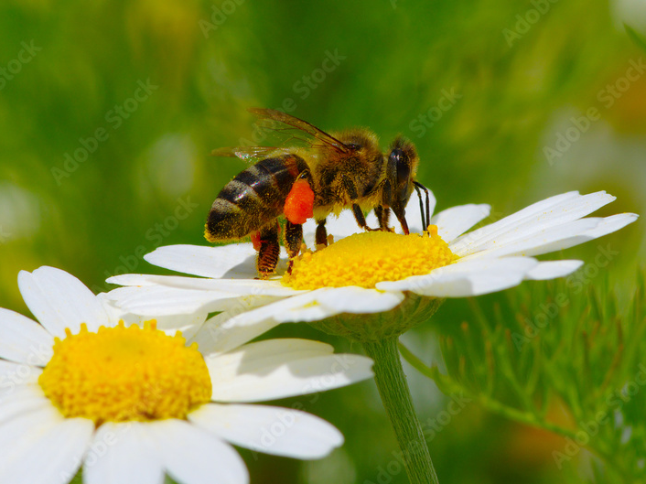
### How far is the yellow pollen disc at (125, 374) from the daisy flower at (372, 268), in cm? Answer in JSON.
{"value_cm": 1.7}

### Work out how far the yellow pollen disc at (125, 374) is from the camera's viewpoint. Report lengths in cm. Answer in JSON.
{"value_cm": 7.6}

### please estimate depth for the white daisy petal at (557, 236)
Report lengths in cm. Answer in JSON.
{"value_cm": 7.7}

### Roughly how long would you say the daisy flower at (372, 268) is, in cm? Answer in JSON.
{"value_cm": 3.2}

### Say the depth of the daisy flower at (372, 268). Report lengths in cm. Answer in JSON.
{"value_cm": 8.1}

